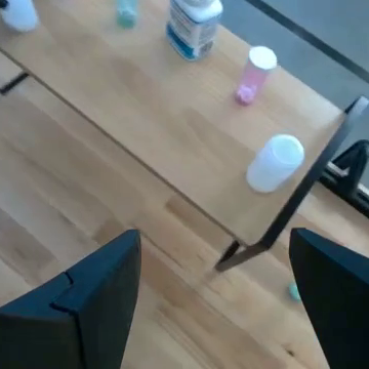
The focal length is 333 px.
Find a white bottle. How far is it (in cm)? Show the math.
Pixel: (275, 162)
Edges: (259, 150), (289, 176)
Apparent size = √((289 - 259)² + (176 - 150)²) = 40 px
True size ≈ 3.3 cm
Depth = focal length × true size / apparent size = 333 × 3.3 / 40 = 27.5 cm
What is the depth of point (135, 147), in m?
0.319
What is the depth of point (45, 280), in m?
0.401
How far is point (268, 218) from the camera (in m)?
0.310
